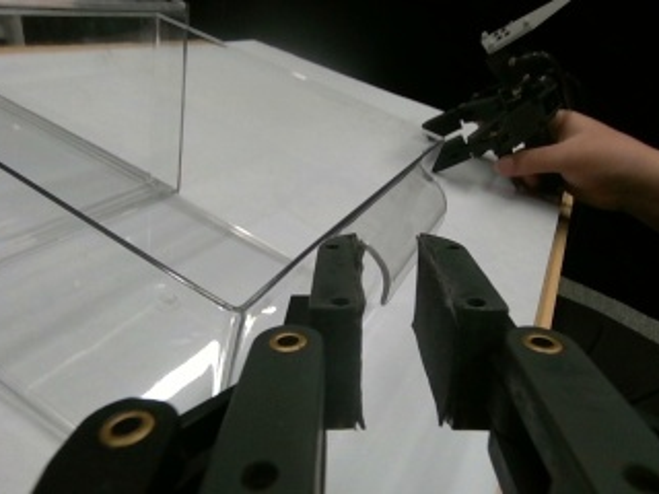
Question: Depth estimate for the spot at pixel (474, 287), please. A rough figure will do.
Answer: Its depth is about 3 in.

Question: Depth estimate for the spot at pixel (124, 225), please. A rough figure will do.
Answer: Its depth is about 10 in.

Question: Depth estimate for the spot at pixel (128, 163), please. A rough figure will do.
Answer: Its depth is about 12 in.

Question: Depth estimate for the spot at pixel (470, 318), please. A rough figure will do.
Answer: Its depth is about 3 in.

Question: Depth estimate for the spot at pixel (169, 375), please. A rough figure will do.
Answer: Its depth is about 7 in.

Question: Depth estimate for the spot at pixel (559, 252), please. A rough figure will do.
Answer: Its depth is about 14 in.

